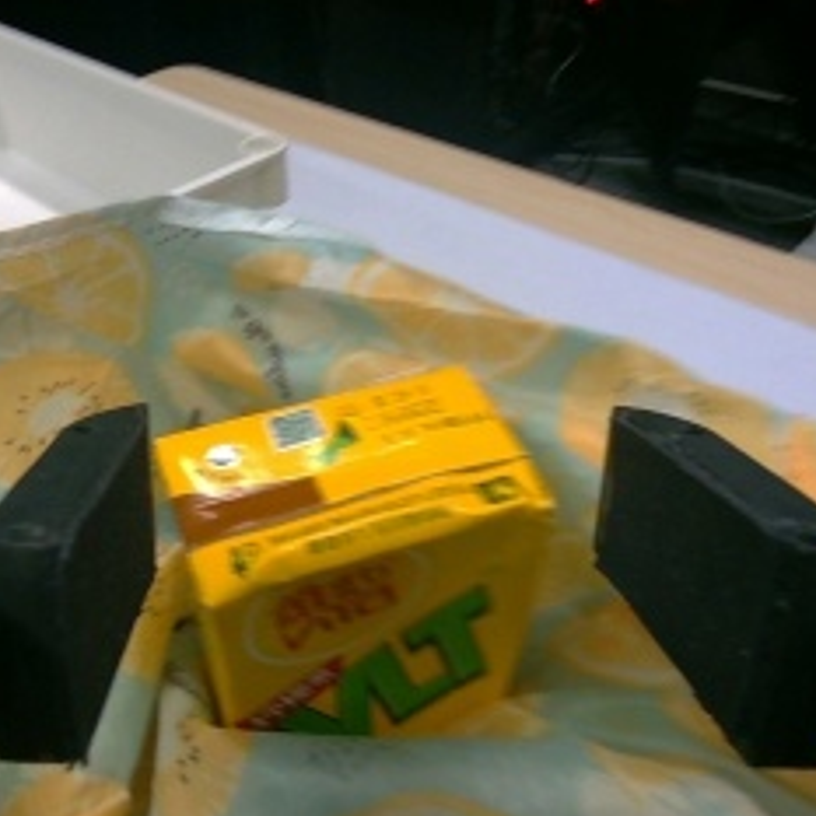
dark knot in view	no
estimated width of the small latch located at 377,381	can't see any small latch
carton (x, y)	358,551
